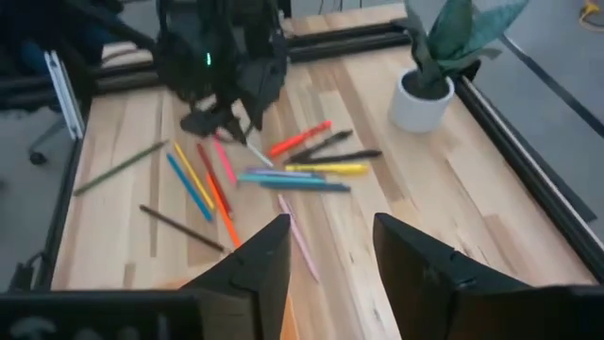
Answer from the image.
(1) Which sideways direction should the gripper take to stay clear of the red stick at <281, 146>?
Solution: right
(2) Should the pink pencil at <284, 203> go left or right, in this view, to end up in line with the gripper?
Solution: right
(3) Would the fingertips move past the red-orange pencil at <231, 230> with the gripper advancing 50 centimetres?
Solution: yes
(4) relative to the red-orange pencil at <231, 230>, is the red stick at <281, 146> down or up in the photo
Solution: up
